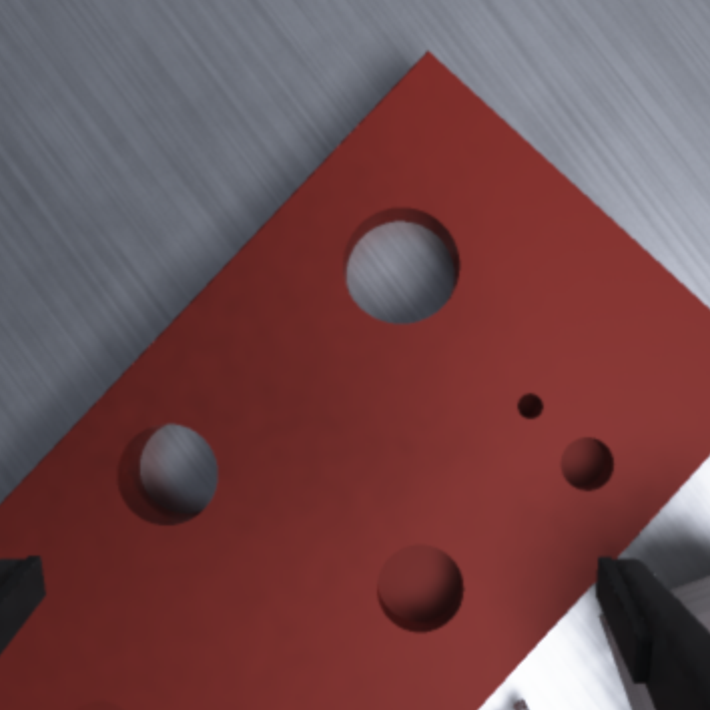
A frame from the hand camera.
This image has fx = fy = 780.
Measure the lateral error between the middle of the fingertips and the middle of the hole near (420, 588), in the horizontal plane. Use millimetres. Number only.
25

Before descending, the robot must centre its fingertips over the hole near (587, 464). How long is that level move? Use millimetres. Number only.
52

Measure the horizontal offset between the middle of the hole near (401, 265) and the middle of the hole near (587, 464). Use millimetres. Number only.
59

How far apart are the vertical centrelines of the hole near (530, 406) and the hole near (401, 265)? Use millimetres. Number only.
42

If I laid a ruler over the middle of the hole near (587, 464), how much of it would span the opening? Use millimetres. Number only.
12

